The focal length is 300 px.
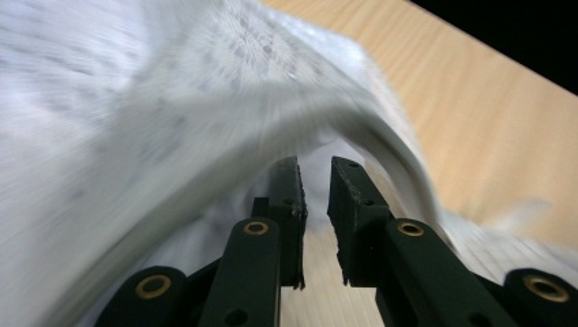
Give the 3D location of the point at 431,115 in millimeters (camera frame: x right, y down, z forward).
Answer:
(109, -37, 226)

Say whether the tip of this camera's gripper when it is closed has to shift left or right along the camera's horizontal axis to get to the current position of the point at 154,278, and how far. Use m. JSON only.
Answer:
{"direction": "left", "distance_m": 0.037}

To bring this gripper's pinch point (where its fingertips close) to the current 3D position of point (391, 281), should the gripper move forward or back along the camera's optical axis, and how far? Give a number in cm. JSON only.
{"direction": "back", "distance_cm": 4.2}

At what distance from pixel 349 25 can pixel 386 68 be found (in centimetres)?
5.7

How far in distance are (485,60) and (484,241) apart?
0.173 metres

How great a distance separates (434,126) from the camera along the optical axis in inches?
8.70

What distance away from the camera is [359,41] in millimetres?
255

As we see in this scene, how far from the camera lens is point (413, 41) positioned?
10.38 inches

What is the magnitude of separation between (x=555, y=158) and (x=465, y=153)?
0.074 m

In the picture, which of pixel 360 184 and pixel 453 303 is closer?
pixel 453 303

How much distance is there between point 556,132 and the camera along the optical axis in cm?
23.5

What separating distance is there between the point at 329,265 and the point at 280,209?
0.314 feet

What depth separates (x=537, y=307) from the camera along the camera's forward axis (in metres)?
0.052

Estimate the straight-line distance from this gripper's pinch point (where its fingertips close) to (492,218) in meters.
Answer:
0.148

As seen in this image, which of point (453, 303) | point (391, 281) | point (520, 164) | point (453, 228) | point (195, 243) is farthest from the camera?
point (520, 164)

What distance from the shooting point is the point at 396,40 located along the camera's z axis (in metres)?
0.261

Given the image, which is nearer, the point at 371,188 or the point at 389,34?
the point at 371,188

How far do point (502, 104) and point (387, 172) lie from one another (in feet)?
0.446

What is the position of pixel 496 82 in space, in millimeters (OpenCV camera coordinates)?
(179, -70, 253)

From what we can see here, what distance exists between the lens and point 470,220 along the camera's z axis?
18.8 cm

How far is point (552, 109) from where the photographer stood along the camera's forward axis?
0.810 ft

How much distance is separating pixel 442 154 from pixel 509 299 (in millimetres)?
169

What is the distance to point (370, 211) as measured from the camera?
77 millimetres

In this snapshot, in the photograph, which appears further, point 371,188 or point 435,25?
point 435,25

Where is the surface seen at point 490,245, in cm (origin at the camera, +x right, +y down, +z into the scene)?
(12.3, 5.0, 18.0)

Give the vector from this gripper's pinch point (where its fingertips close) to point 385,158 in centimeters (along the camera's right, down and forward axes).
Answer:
(5.1, -1.1, 7.5)

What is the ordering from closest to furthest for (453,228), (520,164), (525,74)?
(453,228)
(520,164)
(525,74)
